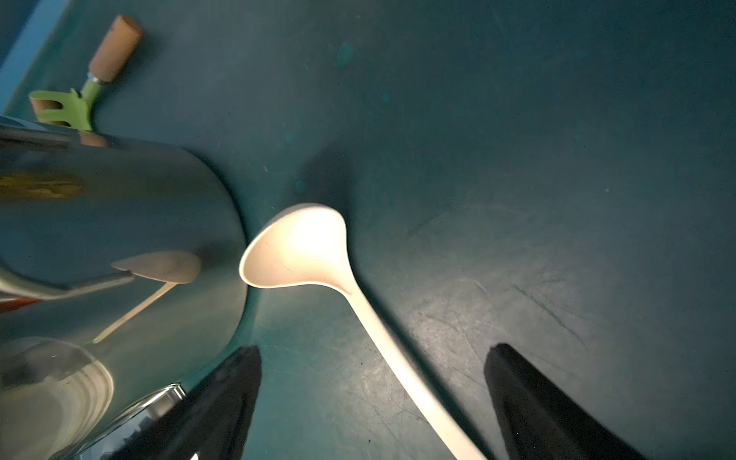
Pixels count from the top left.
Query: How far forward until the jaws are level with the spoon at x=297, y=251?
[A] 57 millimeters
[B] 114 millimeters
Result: B
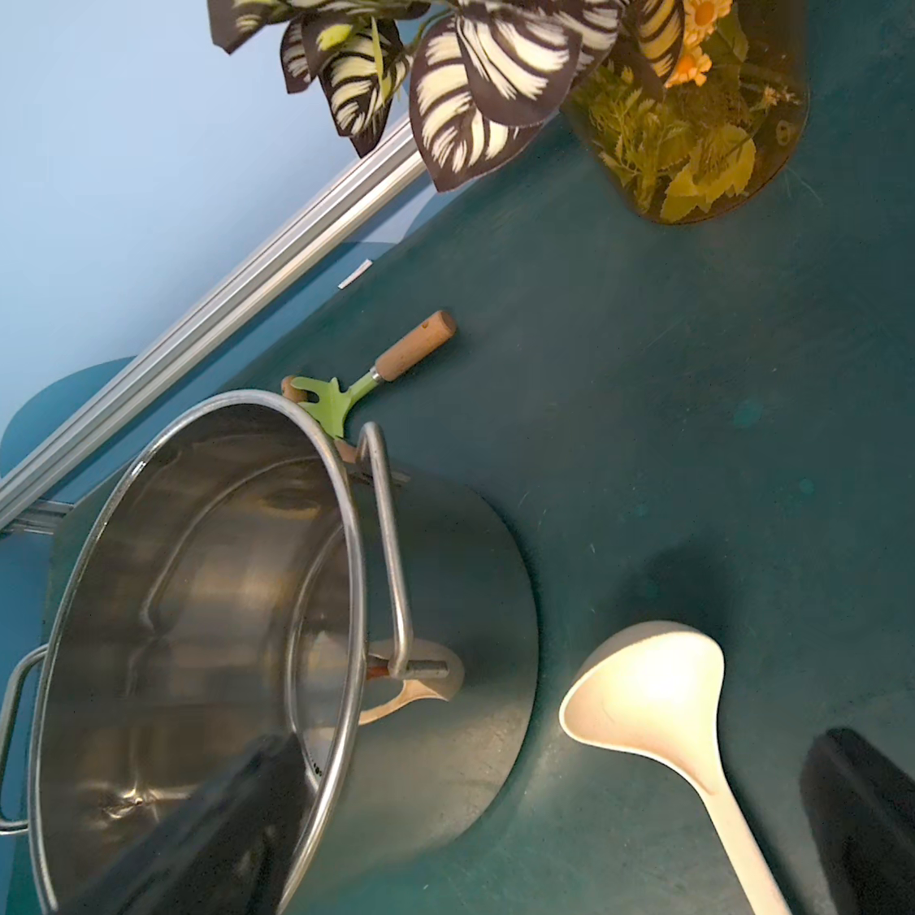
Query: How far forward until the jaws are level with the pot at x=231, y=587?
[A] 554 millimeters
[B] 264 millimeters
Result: B
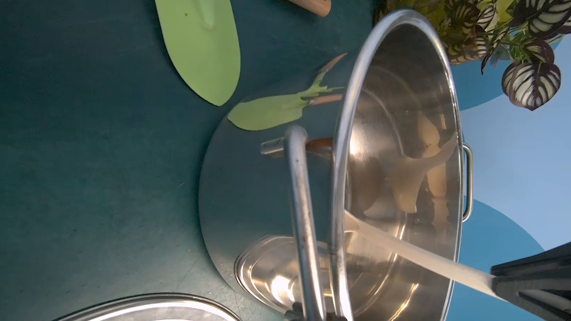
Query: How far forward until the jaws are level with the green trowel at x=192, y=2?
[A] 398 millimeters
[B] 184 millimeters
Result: B
